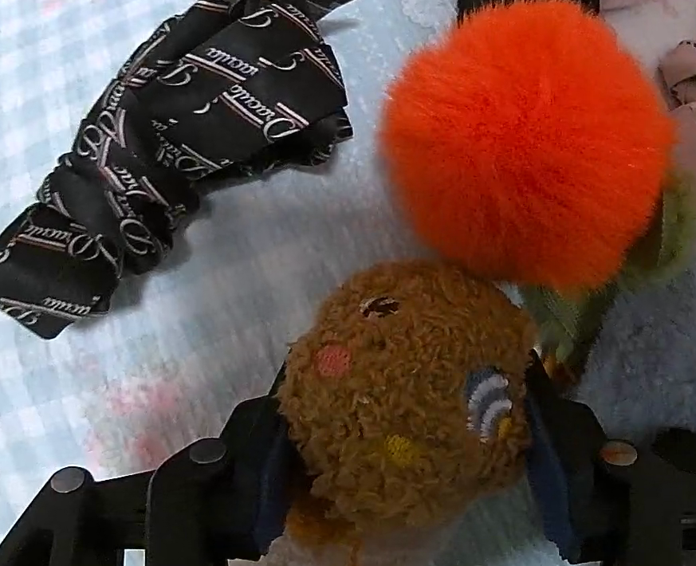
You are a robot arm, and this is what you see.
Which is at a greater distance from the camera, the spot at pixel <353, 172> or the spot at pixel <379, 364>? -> The spot at pixel <353, 172>
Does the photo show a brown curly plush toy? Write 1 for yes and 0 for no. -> 1
